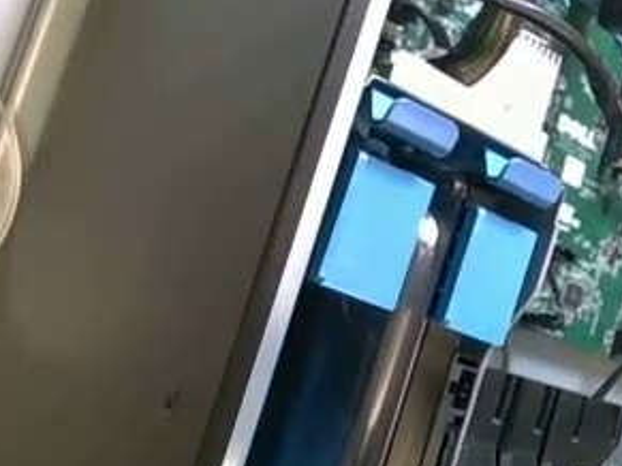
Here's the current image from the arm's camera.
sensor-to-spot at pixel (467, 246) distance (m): 0.17
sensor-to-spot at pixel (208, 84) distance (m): 0.18
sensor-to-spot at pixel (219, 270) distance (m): 0.15
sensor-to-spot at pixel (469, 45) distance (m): 0.25
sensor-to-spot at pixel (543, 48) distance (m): 0.35
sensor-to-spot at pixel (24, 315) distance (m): 0.24
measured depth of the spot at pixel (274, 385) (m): 0.20
